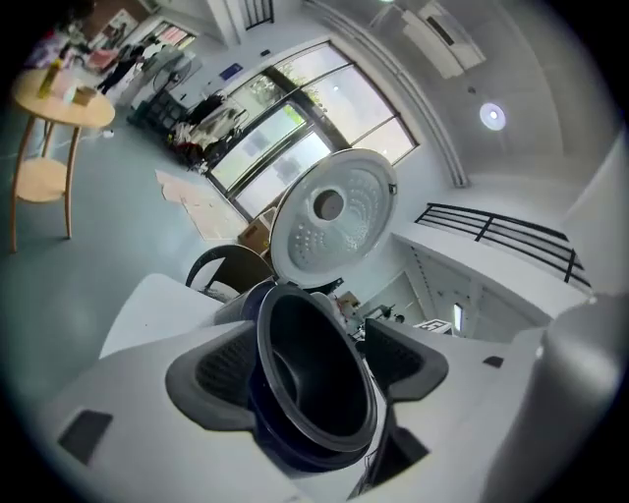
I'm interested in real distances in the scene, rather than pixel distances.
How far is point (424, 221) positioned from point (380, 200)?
3.969 metres

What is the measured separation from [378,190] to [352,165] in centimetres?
8.5

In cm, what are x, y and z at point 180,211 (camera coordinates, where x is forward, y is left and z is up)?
(144.4, 162.2, 45.4)

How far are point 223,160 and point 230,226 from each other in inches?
67.38

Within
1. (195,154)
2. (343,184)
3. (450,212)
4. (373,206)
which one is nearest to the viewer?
(343,184)

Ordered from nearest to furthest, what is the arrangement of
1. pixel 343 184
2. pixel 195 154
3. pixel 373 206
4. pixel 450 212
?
pixel 343 184, pixel 373 206, pixel 195 154, pixel 450 212

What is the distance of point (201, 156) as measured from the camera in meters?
2.233

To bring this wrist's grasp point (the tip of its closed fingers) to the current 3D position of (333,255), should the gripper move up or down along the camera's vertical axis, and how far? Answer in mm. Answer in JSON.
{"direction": "up", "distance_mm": 39}

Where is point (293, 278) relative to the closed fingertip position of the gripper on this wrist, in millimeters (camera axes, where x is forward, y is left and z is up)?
(152, 43, 0)

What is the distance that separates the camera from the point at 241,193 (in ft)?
9.889

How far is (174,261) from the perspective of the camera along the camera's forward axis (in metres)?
1.030

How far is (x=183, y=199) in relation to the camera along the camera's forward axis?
1614 millimetres

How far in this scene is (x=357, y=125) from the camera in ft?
9.432

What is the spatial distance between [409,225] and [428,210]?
86.8 cm

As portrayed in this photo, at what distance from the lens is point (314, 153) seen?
117.69 inches

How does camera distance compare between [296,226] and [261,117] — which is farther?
[261,117]

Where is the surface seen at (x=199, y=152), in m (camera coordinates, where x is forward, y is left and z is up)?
(2.161, 2.194, 1.852)

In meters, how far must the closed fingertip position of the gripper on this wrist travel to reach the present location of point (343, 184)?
0.181

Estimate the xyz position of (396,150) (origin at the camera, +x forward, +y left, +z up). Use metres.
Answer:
(3.179, -2.167, 2.553)

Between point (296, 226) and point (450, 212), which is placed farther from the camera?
point (450, 212)

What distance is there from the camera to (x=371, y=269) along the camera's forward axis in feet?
12.369

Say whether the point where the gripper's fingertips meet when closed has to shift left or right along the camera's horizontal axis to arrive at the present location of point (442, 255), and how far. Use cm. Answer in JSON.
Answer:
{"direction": "right", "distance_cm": 215.2}

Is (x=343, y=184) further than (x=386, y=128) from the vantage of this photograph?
No

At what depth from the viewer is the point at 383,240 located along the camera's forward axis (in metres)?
3.545

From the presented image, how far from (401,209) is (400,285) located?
7.691ft

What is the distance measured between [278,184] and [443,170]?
14.940ft

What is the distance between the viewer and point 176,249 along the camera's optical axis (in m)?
1.124
